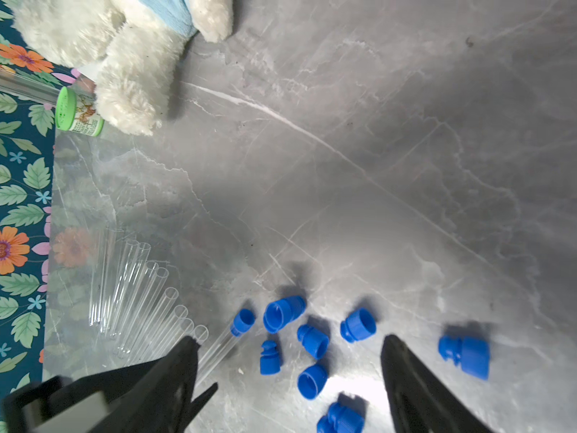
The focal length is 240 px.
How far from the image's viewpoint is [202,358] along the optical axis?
0.246 m

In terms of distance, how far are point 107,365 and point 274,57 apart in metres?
0.462

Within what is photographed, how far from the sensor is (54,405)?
0.140 meters

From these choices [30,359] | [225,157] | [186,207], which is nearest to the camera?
[225,157]

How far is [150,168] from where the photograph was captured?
32.6cm

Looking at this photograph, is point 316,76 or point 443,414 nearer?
point 443,414

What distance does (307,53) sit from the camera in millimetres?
197

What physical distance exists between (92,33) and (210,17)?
152 mm

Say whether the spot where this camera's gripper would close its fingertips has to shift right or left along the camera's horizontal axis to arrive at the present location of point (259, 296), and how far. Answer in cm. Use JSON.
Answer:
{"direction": "left", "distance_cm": 2.3}

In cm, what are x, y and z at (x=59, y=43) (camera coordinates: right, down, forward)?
(-24.4, -17.1, 24.9)

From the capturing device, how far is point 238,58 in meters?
0.241

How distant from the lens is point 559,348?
0.113m

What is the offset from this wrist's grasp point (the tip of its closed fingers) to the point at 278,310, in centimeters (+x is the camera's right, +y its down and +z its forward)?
(-0.5, 1.2, 7.3)

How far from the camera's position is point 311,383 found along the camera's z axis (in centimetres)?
16.7

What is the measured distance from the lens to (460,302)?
0.437 feet

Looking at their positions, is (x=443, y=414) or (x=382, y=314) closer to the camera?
(x=443, y=414)

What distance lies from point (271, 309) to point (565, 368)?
0.145m

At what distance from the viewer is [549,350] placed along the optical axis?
0.375 feet

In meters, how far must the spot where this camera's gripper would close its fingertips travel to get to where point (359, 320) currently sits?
0.070

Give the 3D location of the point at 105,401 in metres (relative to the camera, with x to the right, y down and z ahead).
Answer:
(-0.103, 0.097, 0.136)

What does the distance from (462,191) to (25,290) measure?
2.879 ft

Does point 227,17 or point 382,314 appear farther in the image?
point 227,17

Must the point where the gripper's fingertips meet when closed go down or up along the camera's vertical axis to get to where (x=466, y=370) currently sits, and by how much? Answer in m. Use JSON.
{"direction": "down", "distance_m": 0.024}

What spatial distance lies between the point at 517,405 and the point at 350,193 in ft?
0.421

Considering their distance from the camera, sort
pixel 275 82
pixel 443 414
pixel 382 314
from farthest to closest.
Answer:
pixel 275 82 → pixel 382 314 → pixel 443 414

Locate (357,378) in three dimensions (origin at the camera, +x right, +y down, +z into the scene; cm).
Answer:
(4.5, 9.9, 16.2)

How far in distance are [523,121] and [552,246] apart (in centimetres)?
5.8
